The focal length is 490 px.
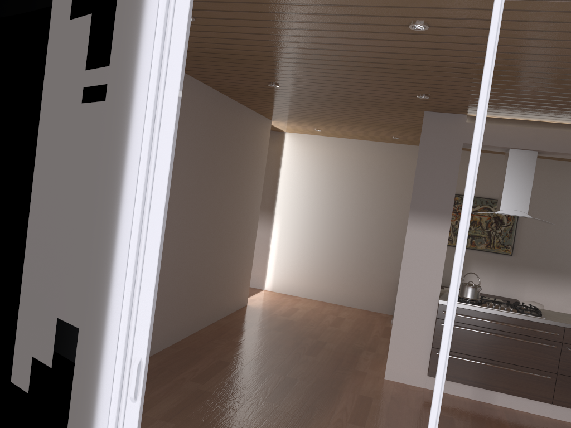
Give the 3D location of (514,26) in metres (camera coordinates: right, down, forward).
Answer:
(1.11, -0.91, 2.41)

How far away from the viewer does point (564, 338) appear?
4.45m

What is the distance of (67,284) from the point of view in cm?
191

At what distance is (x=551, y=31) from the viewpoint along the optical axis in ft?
7.90

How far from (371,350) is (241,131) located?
3074 millimetres

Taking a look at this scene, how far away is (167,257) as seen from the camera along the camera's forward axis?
15.7 ft

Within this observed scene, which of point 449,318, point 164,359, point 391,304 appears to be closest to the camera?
point 449,318

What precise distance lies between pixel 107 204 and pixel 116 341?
52 centimetres

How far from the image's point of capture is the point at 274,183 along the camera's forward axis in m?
8.36

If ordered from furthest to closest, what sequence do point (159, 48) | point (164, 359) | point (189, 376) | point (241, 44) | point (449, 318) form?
point (164, 359) → point (189, 376) → point (241, 44) → point (159, 48) → point (449, 318)

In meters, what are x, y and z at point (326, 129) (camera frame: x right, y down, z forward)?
(0.60, -1.24, 7.24)

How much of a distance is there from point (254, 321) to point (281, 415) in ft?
8.40

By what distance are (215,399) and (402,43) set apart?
9.86 feet

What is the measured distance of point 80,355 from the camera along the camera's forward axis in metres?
1.90

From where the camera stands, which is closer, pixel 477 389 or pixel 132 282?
pixel 132 282

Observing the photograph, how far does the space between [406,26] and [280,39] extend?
2.82 feet

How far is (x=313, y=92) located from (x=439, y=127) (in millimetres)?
1276

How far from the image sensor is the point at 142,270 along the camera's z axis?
1.85m

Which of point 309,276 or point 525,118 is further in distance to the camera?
point 309,276

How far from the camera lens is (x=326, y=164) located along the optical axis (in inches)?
319

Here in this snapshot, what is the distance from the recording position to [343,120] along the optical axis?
20.1 feet

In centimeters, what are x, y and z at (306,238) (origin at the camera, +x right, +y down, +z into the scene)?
(35, 40, 822)

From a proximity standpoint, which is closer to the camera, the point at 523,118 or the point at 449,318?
the point at 449,318
